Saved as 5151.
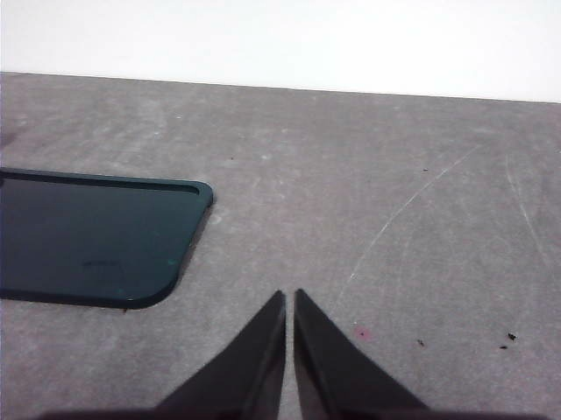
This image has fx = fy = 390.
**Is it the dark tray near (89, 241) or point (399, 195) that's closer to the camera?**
The dark tray near (89, 241) is nearer the lens.

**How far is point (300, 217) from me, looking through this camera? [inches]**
Somewhere near 15 inches.

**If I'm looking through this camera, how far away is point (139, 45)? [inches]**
Looks like 27 inches.

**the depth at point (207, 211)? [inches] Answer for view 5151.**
Roughly 15 inches.

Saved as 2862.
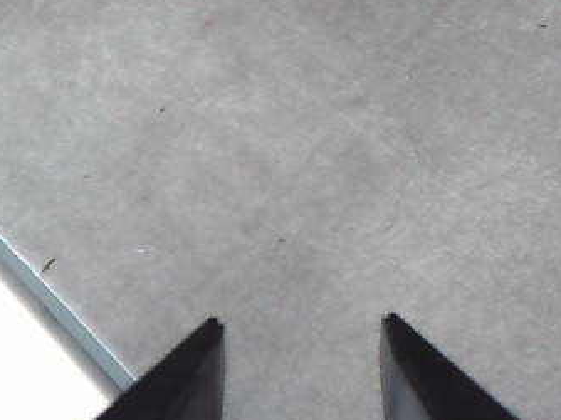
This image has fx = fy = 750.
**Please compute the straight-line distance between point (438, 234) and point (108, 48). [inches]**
Close to 8 inches.

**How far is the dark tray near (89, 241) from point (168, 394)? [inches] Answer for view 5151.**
The distance is about 6 inches.

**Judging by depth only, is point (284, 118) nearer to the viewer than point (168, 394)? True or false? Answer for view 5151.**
false

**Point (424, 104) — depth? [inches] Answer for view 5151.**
It's 26 inches away.

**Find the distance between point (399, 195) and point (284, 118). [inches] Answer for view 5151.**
approx 10 inches

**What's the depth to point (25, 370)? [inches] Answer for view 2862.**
Estimated at 14 inches.

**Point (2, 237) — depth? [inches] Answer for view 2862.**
About 15 inches.

